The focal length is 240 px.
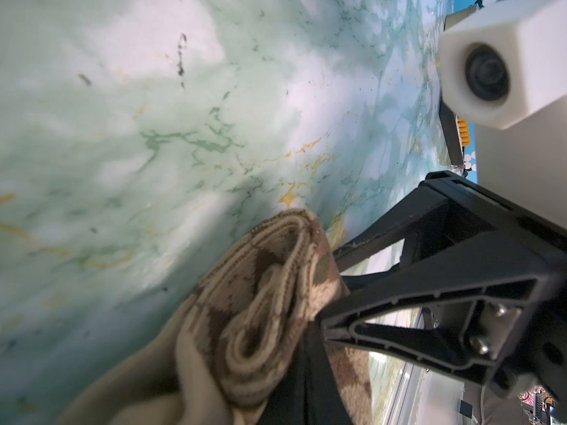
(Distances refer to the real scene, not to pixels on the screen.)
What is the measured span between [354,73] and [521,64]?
10.1cm

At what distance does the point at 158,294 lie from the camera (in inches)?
2.89

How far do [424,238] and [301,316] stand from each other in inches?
3.41

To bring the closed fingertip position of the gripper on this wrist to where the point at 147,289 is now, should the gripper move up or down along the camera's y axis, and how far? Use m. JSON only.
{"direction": "up", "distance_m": 0.025}

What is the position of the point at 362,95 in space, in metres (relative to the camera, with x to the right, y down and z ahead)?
(0.054, -0.075, 0.154)

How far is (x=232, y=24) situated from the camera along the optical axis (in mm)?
82

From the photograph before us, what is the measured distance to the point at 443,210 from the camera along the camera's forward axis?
0.117 metres

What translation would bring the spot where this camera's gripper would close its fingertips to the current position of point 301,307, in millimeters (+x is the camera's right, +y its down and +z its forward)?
(-1, -18, -23)

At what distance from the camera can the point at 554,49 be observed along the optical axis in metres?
0.055

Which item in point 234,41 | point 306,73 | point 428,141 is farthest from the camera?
point 428,141

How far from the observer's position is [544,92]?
5.9cm

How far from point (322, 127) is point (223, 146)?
0.203 feet

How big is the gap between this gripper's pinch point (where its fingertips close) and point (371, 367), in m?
0.129

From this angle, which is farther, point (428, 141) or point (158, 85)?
point (428, 141)

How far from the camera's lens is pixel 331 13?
0.123 meters

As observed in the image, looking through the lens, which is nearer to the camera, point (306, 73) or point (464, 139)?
point (306, 73)

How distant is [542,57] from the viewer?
56mm

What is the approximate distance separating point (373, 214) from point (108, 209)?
6.30 inches

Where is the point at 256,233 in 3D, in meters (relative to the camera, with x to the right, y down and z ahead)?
(-0.009, 0.007, 0.089)

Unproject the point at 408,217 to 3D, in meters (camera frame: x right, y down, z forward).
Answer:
(0.064, 0.002, 0.116)

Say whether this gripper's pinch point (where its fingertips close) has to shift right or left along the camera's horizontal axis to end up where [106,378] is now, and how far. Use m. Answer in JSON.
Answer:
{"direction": "left", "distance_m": 0.050}

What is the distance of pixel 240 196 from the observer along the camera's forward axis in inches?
3.57

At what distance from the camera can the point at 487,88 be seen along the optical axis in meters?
0.071

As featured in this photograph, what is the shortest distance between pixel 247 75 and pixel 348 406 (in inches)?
5.10

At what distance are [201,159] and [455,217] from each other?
12.0cm

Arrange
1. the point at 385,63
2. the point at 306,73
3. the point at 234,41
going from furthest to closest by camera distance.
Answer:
the point at 385,63
the point at 306,73
the point at 234,41

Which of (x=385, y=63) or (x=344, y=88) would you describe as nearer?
(x=344, y=88)
